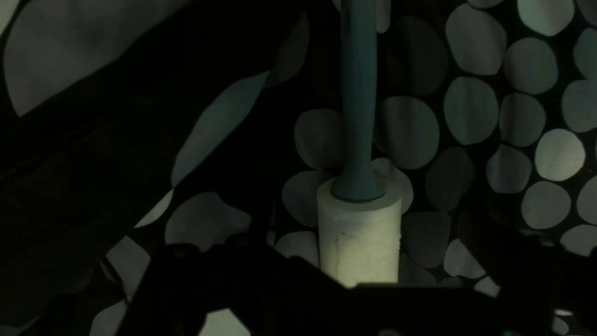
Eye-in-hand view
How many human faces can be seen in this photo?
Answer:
None
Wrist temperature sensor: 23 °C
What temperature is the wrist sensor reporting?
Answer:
23 °C
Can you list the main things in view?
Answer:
White roller with a teal handle, spotted fabric, dark gripper
What's the distance to the lint roller at (359, 234) from the camera position?
Answer:
236 millimeters
What's the distance from my viewpoint to pixel (302, 37)?
Answer:
233 millimeters
depth check: pixel (100, 69) vs pixel (145, 219), which is farther
Answer:
pixel (145, 219)
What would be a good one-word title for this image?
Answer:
Roller
Please report the distance between the lens and pixel (40, 213).
Answer:
176 millimeters
